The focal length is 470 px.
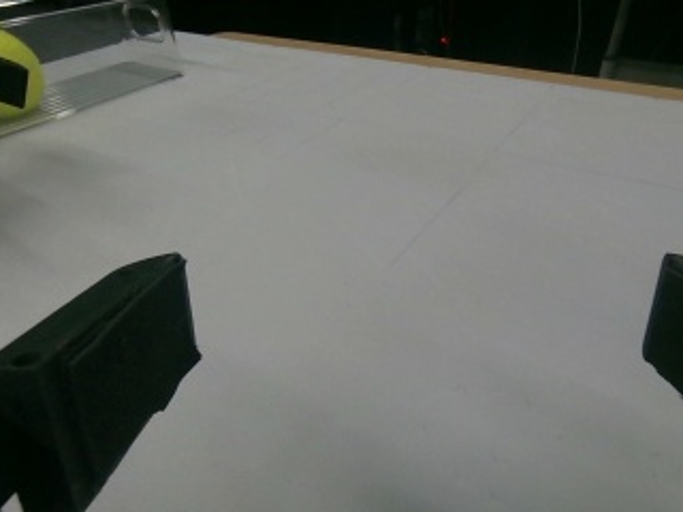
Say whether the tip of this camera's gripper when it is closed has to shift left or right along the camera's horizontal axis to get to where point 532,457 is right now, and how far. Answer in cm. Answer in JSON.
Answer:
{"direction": "right", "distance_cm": 3.9}

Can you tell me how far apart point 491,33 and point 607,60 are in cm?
45.5

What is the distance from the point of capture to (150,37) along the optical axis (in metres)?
0.421

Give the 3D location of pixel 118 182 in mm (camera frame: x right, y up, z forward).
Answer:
(-135, 45, 294)

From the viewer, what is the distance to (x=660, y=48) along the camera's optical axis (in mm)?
1204

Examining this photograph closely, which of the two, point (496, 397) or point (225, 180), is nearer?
point (496, 397)

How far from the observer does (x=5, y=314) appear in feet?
0.673

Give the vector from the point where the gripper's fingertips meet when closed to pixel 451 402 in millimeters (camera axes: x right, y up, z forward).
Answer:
(19, -42, 40)

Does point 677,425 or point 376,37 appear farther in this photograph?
point 376,37

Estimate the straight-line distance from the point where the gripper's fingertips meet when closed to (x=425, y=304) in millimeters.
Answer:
81

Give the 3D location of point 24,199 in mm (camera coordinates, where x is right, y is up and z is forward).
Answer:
(-183, 33, 284)

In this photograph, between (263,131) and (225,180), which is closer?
(225,180)

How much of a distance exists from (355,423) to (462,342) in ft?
0.168

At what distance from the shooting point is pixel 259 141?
1.077 feet

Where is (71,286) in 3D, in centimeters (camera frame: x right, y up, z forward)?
(-12.0, -1.4, 21.6)

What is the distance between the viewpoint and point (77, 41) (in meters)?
0.377

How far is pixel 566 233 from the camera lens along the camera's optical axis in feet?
0.717

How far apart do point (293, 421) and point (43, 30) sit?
0.361 meters

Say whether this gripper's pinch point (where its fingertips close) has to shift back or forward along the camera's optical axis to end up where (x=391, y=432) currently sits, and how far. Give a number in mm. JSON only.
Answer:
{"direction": "forward", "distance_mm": 34}

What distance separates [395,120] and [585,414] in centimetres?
25.4

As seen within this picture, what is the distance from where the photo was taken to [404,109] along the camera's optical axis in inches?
14.04

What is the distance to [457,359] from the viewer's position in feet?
0.544

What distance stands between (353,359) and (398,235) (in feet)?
0.259

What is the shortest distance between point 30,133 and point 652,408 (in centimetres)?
42.4

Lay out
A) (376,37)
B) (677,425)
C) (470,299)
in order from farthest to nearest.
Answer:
1. (376,37)
2. (470,299)
3. (677,425)

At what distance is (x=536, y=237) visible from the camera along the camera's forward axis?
21.7 cm

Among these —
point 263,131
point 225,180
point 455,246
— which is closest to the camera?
point 455,246
